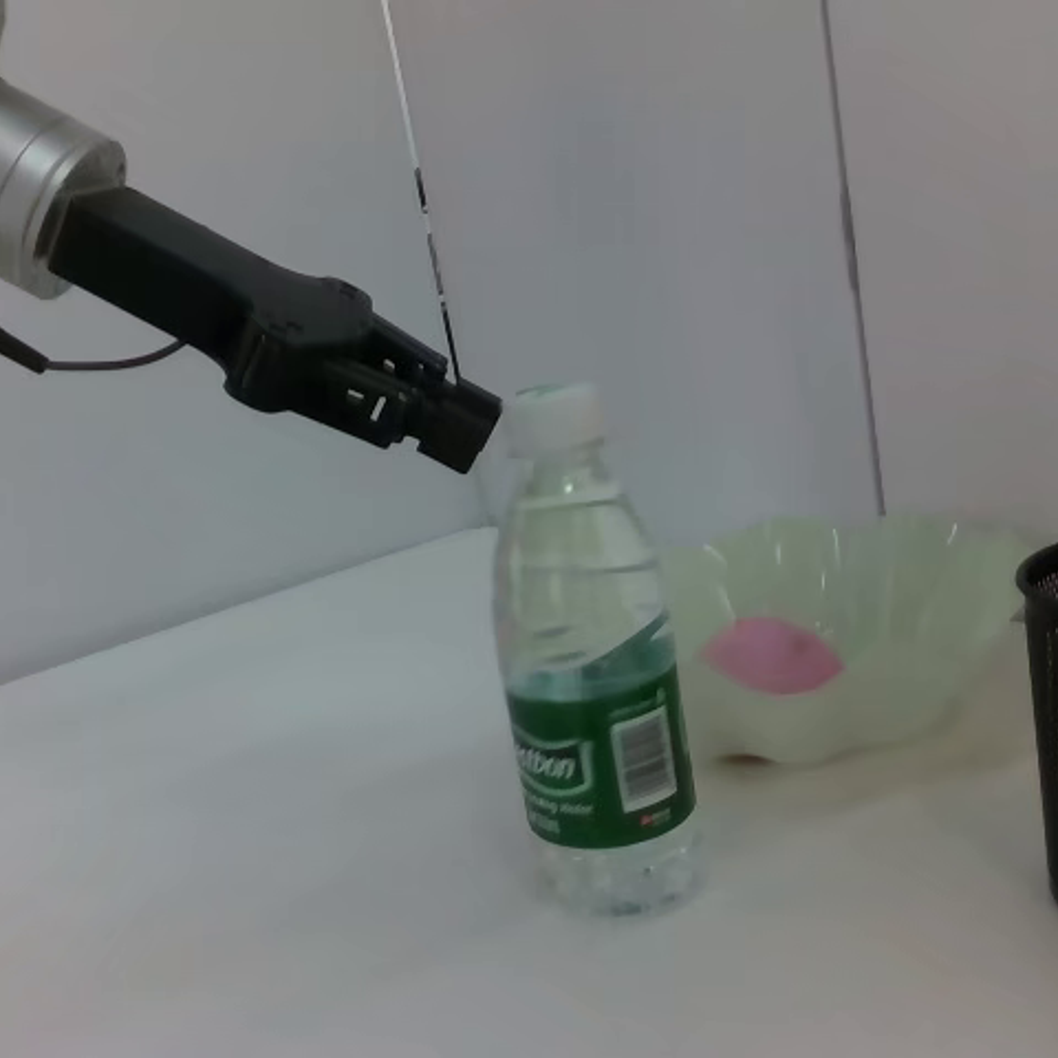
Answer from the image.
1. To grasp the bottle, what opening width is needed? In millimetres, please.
approximately 57 mm
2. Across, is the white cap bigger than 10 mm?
yes
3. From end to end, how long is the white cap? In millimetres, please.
approximately 31 mm
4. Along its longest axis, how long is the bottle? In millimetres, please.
approximately 177 mm
